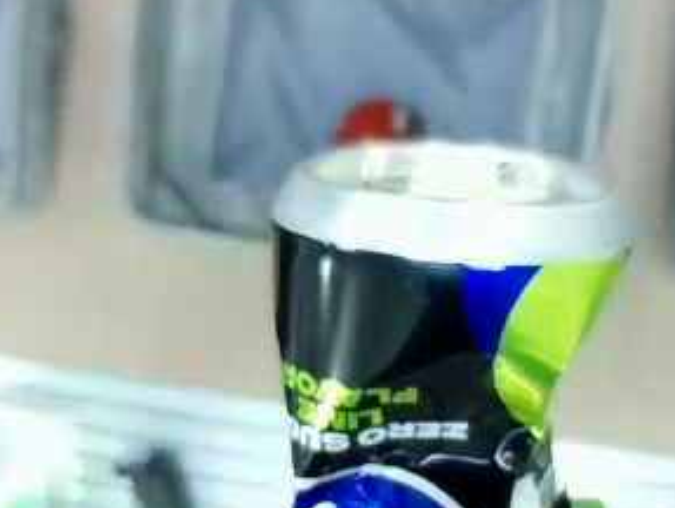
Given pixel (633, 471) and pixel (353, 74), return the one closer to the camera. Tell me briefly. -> Pixel (353, 74) sits closer.
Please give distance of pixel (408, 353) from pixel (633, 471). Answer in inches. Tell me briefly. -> 27.5 inches or so.
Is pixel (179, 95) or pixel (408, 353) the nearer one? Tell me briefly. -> Pixel (408, 353), it seems.
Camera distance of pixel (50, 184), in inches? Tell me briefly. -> Pixel (50, 184) sits about 24.5 inches away.
